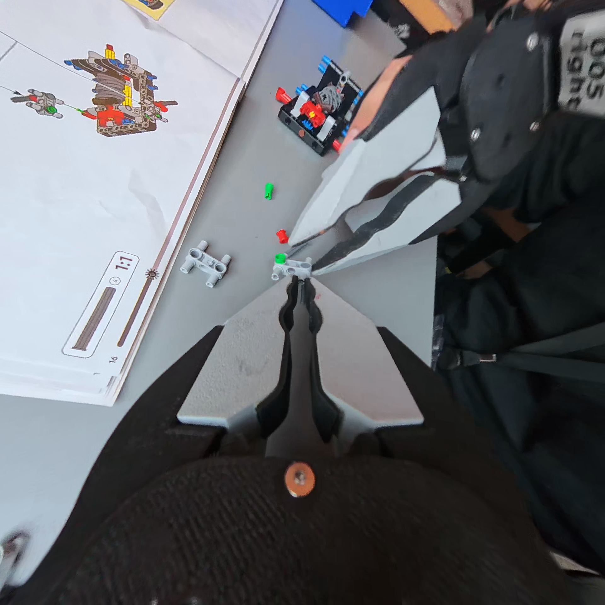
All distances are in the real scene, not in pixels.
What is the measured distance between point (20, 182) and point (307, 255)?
0.163 meters

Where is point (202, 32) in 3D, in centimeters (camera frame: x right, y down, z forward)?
(-9.0, -24.3, 22.9)

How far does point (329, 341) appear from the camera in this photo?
88 millimetres

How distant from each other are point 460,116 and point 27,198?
0.730 feet

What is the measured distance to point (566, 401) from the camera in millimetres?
225

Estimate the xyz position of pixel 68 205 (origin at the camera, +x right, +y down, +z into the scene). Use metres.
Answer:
(-0.121, -0.050, 0.132)

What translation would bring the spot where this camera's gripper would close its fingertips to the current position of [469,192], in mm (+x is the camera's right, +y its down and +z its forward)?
(104, -53, 6)

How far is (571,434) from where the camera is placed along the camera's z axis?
0.701ft

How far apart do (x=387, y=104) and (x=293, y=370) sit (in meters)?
0.151

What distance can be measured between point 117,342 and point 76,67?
17.4 cm

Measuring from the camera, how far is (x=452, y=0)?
1.843ft

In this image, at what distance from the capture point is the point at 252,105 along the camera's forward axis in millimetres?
234

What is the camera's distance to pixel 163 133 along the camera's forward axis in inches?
6.60

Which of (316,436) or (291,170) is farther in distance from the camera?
(291,170)

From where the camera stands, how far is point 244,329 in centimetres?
9.4

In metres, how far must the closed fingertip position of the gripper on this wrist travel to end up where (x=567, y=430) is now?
0.266

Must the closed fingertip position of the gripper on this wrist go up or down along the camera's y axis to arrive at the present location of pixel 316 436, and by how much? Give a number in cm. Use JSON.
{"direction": "down", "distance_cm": 9.6}

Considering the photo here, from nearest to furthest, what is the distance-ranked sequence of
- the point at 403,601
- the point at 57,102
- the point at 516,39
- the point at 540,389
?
the point at 403,601
the point at 516,39
the point at 57,102
the point at 540,389

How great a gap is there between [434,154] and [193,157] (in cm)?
15.3

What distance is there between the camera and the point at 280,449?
0.142 meters

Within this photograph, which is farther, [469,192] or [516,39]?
[469,192]

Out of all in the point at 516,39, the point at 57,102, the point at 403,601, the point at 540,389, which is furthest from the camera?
the point at 540,389

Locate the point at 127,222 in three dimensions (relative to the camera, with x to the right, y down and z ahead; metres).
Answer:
(-0.098, -0.045, 0.142)

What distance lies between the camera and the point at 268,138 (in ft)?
0.749

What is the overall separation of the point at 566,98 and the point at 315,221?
144 mm

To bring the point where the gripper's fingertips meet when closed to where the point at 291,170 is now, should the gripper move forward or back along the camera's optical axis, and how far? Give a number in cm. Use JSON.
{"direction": "forward", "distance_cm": 7.5}

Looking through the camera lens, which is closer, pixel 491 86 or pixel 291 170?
pixel 491 86
